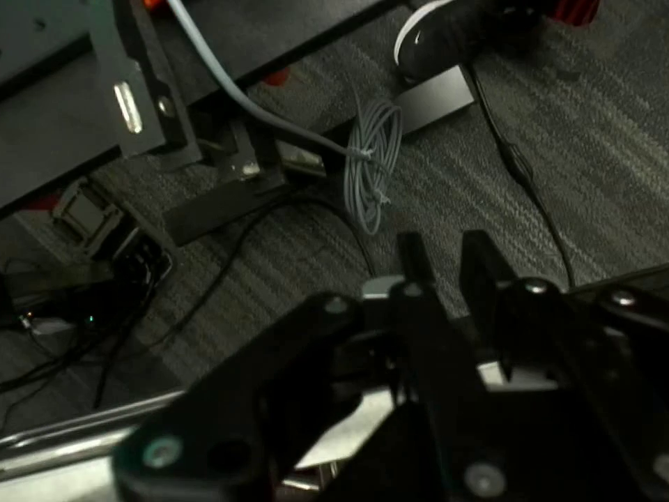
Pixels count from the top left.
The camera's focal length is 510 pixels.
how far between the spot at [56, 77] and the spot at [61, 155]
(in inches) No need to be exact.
~2 inches
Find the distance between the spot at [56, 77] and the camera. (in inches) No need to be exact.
Its depth is about 13 inches.
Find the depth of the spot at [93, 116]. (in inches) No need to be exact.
13 inches, roughly.
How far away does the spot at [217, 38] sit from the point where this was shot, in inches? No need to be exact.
About 12 inches from the camera.
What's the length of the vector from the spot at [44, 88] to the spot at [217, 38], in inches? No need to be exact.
~5 inches
